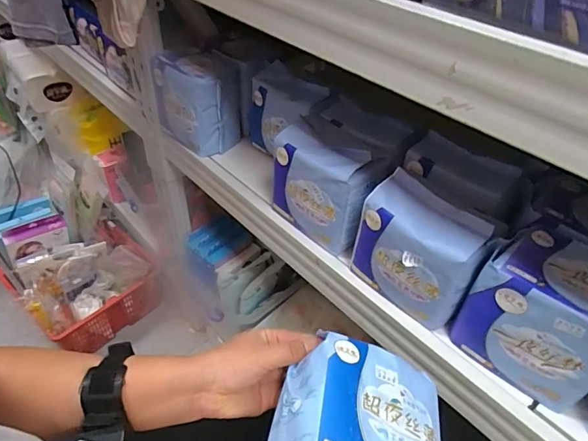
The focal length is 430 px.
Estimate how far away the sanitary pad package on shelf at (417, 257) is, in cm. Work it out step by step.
Edges: (361, 211), (473, 278)
True span ≈ 13.8 cm
Apparent span = √((473 - 361)² + (278 - 211)²) = 131 px
Distance from the camera = focal length × true span / apparent span = 430 × 13.8 / 131 = 45.3 cm
